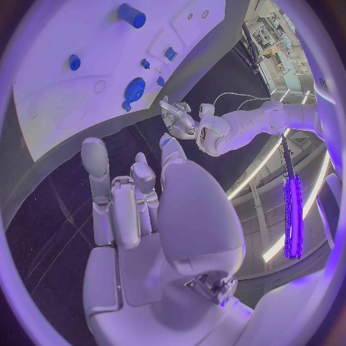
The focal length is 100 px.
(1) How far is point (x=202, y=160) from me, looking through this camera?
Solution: About 107.8 centimetres
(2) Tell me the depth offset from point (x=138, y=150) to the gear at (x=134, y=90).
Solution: About -70.1 centimetres
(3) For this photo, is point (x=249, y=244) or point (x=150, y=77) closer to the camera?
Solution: Point (x=150, y=77)
